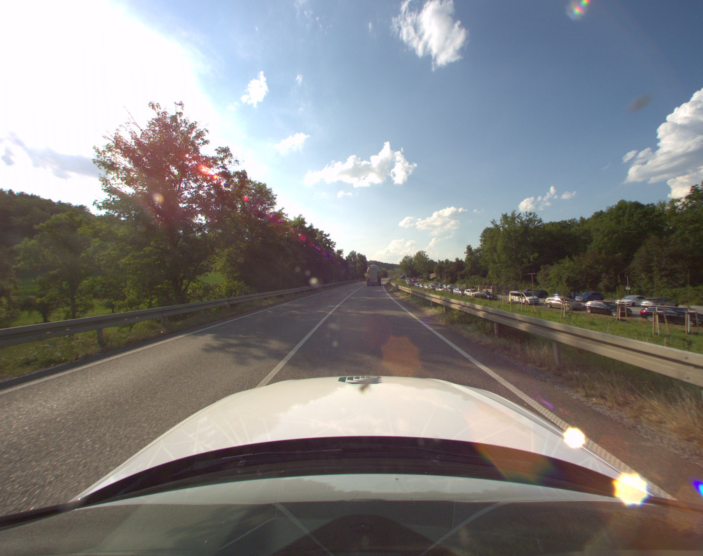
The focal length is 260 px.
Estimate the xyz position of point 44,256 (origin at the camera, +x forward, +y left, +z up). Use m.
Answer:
(37.97, 44.97, 2.87)

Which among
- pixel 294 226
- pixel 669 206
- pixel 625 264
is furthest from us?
pixel 669 206

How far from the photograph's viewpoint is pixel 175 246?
17555 millimetres

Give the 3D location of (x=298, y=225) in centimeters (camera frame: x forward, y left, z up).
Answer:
(3490, 769, 668)

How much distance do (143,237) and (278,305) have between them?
9.84 meters

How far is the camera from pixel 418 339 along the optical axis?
6582 millimetres

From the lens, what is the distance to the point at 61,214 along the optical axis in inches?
1530

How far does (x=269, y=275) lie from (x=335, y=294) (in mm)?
6616

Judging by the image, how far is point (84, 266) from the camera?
38103mm

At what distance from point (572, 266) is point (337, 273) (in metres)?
48.1

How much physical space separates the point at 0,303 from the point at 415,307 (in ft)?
204

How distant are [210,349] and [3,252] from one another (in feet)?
315

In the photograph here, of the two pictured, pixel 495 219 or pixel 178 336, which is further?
pixel 495 219

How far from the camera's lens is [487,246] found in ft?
243

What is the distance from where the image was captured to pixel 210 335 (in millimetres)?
7543

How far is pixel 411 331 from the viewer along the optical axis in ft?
25.0

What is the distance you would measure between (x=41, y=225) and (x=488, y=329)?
60.6m

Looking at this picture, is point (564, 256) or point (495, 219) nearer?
point (564, 256)

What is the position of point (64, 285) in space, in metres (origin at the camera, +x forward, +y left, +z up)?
(39.48, 43.80, -1.36)

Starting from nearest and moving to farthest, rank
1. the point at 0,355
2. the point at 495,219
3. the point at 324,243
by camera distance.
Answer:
the point at 0,355, the point at 324,243, the point at 495,219

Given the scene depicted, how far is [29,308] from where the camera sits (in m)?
50.7

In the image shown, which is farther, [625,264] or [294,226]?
[625,264]

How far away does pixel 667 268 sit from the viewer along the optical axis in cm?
4083
